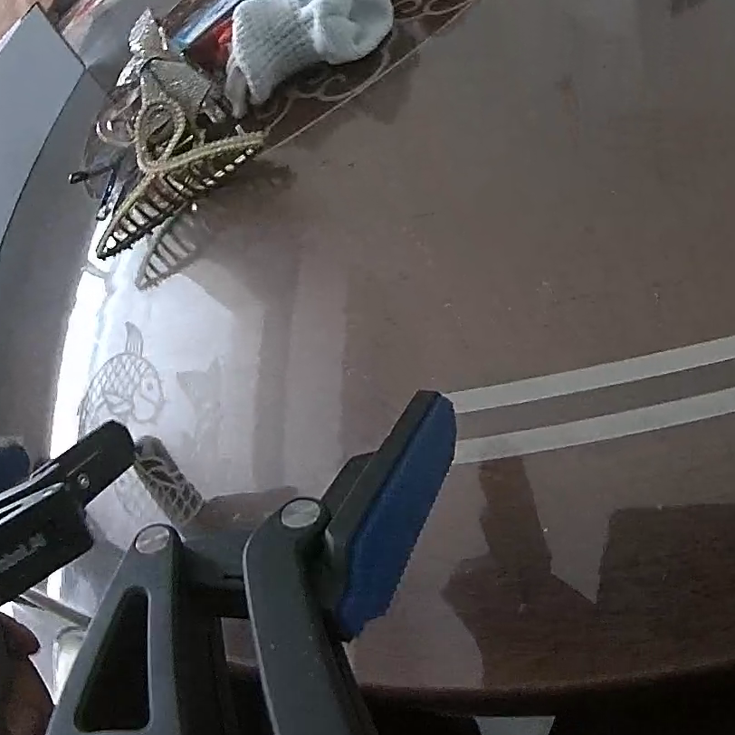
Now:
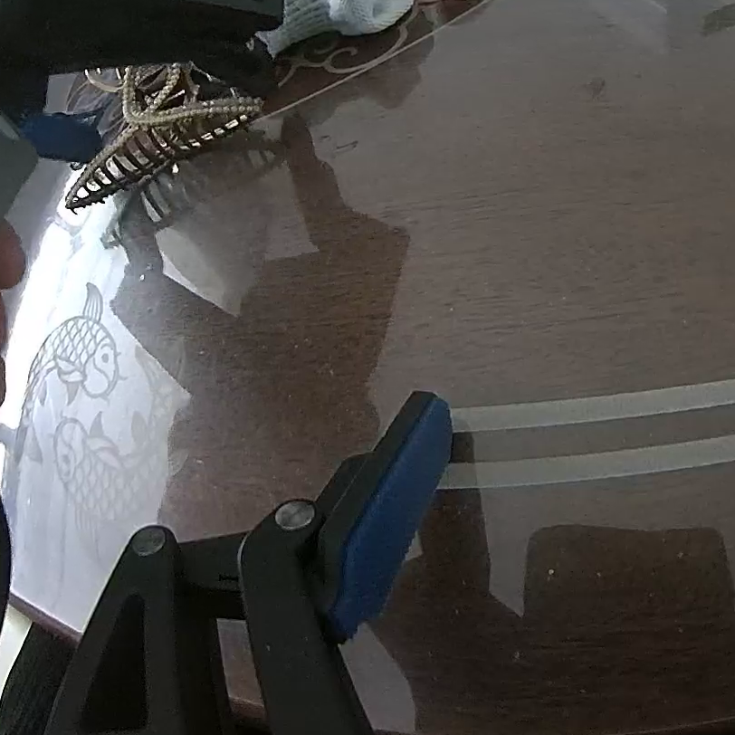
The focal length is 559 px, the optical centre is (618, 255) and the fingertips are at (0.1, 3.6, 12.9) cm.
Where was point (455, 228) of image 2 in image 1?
[452, 230]
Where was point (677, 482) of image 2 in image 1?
[654, 441]
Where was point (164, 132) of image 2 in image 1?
[178, 176]
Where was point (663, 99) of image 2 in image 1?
[629, 85]
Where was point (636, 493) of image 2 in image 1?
[619, 453]
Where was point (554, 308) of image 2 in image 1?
[544, 293]
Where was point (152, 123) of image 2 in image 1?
[166, 170]
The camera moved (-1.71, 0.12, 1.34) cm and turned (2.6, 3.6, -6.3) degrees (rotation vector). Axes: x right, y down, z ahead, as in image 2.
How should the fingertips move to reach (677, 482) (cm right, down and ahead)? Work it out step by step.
Same point in image 1: (654, 441)
Lens distortion: significant, but it mostly cancels in the depth
Without the rotation = (654, 441) rotated by (-2.6, -3.6, 6.3) degrees = (597, 470)
Parallax in x = 597 - 677 = -80 px
Pixels from centre = 597 - 618 = -21 px
Depth = (focal length · move right - pixels from centre · move ahead) / parallax = (559 · (-1.71) - (-21) · 1.34) / (-80) = (-955.89 - (-28.14)) / (-80) = -927.75 / (-80) = 11.6 cm
Right of the camera ≈ 1.3 cm
Down from the camera ≈ 5.0 cm
From the fingertips = (right, down, depth) - fingertips = (1.3, 5.0, 11.6) - (0.1, 3.6, 12.9) = (1.2, 1.4, -1.3) cm
Is that point where the fingertips would close? yes
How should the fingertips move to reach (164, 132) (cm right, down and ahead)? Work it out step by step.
Same point in image 1: (178, 176)
Lens distortion: too large to triangulate
Depth by eye ≈ 15.7 cm
Right of the camera ≈ -17.4 cm
Down from the camera ≈ -4.7 cm
From the fingertips = (right, down, depth) - fingertips = (-17.4, -4.7, 15.7) - (0.1, 3.6, 12.9) = (-17.5, -8.3, 2.8) cm
Is that point where the fingertips would close? no
